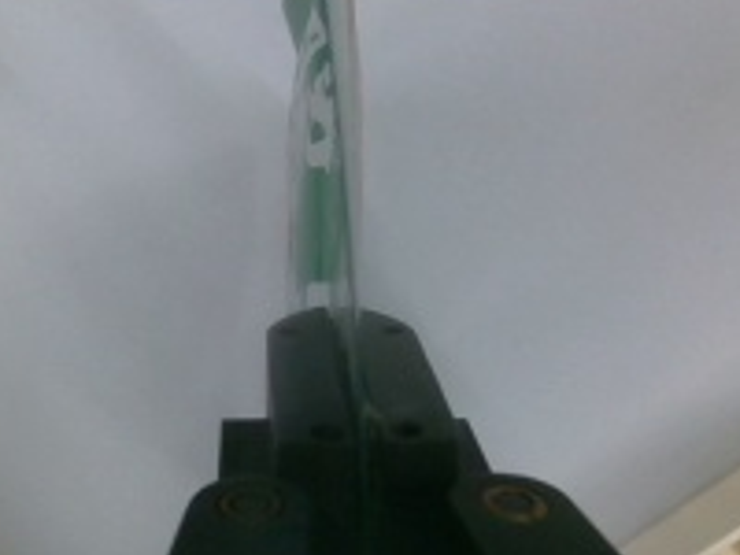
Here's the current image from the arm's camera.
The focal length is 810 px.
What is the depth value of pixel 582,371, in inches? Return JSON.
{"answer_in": 11.7}

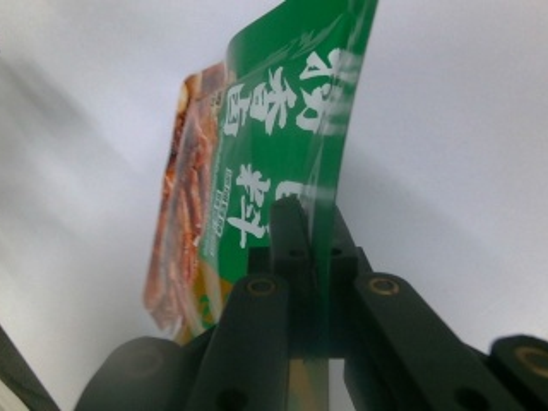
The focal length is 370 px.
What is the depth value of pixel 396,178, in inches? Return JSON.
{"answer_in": 8.5}

